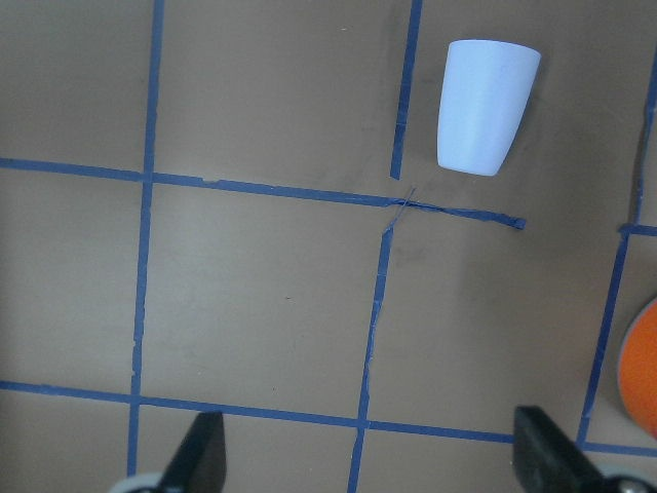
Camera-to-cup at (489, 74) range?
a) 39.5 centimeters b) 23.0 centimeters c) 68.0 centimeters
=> a) 39.5 centimeters
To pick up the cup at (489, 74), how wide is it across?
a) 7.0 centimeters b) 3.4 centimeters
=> a) 7.0 centimeters
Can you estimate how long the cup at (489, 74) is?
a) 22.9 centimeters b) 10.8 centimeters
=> b) 10.8 centimeters
